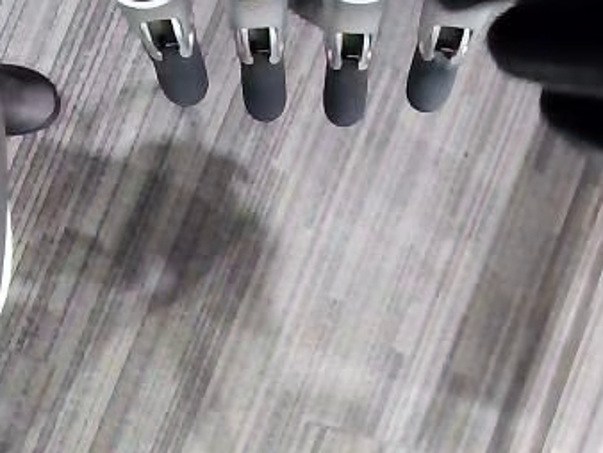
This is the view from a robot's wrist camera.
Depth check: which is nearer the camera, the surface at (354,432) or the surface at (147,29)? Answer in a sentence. Looking at the surface at (354,432) and the surface at (147,29), what sits nearer the lens is the surface at (147,29).
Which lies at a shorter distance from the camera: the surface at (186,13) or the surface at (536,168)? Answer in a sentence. Of the surface at (186,13) and the surface at (536,168), the one in front from the camera's view is the surface at (186,13).
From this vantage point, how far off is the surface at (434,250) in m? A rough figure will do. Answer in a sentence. The camera is separated from the surface at (434,250) by 0.72 m.
